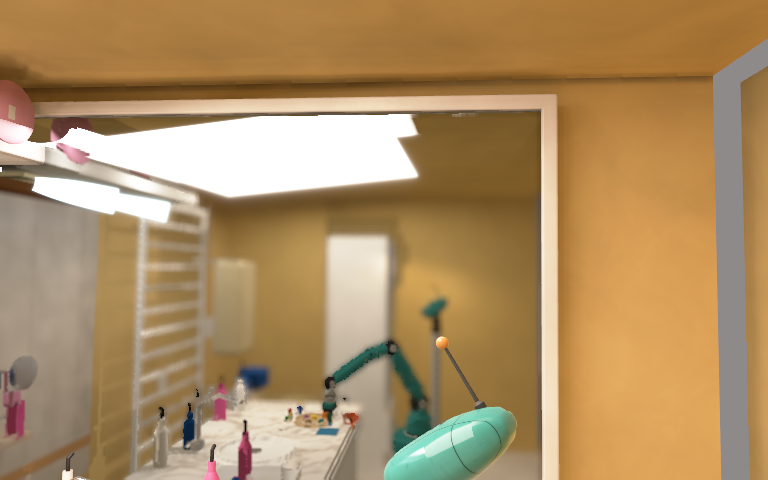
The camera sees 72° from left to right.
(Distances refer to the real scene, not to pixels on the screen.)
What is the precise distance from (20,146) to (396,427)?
5.928ft

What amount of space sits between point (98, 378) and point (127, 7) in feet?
4.603

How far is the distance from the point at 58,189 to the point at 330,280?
1.189 metres

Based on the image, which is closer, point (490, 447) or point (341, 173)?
point (490, 447)

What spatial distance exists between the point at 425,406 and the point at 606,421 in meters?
0.704

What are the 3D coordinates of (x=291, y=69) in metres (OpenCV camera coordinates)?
(-0.360, -0.664, 2.056)

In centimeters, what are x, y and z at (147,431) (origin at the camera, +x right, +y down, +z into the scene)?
(-92.9, 75.2, 207.4)

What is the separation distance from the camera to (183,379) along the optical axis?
207.3cm

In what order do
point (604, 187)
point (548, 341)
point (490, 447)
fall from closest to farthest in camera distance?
point (490, 447), point (548, 341), point (604, 187)

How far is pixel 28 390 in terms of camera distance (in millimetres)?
2126

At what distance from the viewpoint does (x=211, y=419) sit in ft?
6.741

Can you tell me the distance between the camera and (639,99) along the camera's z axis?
2.084 meters

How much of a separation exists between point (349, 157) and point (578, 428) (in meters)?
1.373

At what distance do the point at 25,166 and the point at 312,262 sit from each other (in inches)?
50.03

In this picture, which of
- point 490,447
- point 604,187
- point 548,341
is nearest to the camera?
point 490,447

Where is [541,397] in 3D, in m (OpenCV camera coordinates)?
(0.582, 0.582, 1.951)

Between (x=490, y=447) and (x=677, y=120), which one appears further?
(x=677, y=120)

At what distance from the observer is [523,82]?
83.77 inches

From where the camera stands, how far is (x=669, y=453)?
200.3cm

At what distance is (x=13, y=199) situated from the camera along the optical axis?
2.177 metres

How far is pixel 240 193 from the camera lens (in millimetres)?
2094

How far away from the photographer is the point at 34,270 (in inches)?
84.73
